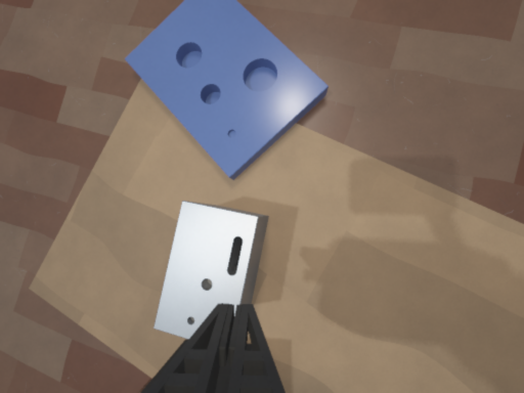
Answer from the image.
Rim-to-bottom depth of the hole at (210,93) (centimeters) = 1.2
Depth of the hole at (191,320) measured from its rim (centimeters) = 0.4
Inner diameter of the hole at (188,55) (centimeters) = 2.4
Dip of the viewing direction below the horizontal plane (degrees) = 81
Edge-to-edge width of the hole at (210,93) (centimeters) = 1.8
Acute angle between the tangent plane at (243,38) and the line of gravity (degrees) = 90
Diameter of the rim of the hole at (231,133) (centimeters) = 0.7
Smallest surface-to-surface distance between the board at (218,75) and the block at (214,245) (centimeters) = 2.4
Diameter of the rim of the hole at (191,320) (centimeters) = 0.4
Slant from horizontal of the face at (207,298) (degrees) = 0
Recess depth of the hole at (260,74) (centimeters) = 1.1
